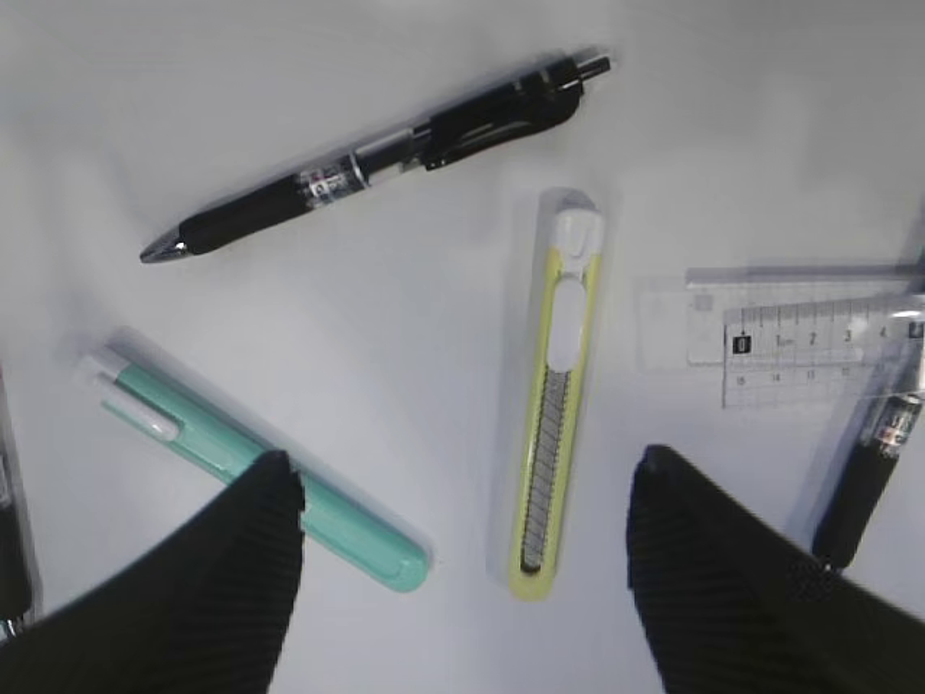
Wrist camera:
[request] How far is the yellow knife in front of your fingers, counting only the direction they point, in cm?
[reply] That'd be 8.7 cm.
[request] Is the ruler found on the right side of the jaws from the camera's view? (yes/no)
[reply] yes
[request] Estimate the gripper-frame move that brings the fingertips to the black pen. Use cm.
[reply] It needs 2.0 cm left, 3.2 cm up and 10.5 cm forward.
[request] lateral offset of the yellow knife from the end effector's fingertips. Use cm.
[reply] For the yellow knife: 3.1 cm right.
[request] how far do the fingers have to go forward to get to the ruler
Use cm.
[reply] 7.5 cm ahead.
